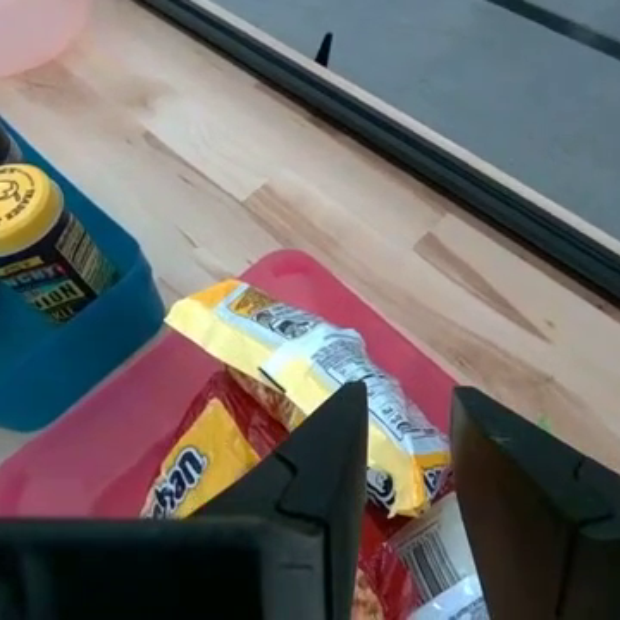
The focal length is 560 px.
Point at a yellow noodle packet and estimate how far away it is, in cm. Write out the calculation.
Location: (298, 353)
Opposite edges: (213, 286), (441, 483)
Span in the image = √((441 − 213)² + (483 − 286)²) = 301 px
Physical span ≈ 11.7 cm
Distance = focal length × physical span / span in the image = 560 × 11.7 / 301 = 21.8 cm
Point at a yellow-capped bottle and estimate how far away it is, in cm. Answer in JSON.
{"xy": [16, 226], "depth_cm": 25.4}
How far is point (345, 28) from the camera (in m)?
1.90
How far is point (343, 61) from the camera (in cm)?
180.5
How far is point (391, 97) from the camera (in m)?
1.70
